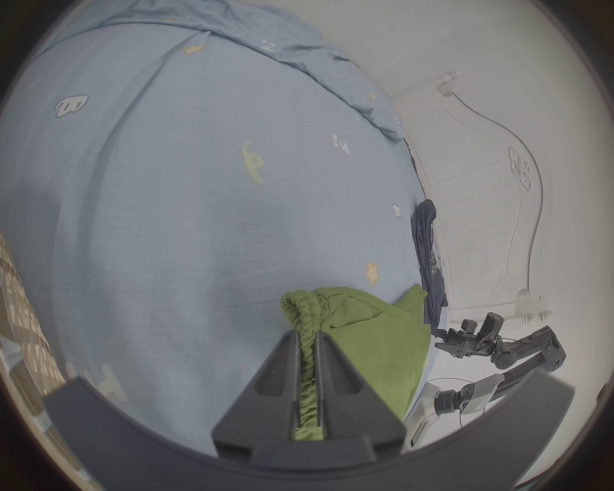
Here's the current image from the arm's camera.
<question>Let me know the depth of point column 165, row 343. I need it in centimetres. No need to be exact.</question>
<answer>8</answer>
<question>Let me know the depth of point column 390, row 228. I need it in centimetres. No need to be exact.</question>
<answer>34</answer>
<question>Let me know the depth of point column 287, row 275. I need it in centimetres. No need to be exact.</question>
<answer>16</answer>
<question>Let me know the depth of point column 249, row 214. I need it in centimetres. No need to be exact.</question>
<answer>14</answer>
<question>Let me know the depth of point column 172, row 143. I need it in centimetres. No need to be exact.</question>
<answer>11</answer>
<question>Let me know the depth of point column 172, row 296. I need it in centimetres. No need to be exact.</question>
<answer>9</answer>
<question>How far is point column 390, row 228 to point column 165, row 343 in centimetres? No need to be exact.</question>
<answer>40</answer>
